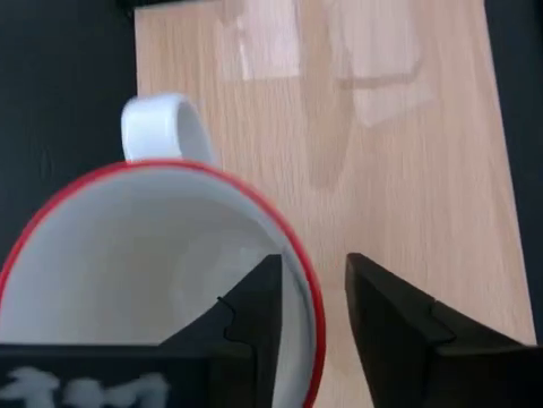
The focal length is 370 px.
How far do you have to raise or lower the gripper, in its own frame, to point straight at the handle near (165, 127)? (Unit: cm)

Up 3.9 cm.

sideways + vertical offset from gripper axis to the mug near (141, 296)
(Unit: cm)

Left 6.1 cm / down 2.3 cm.

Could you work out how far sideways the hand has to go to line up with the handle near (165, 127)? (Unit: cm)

Left 4.4 cm.

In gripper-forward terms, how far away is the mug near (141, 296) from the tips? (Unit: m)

0.020 m.

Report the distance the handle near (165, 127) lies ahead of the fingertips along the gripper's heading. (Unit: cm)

1.7 cm.

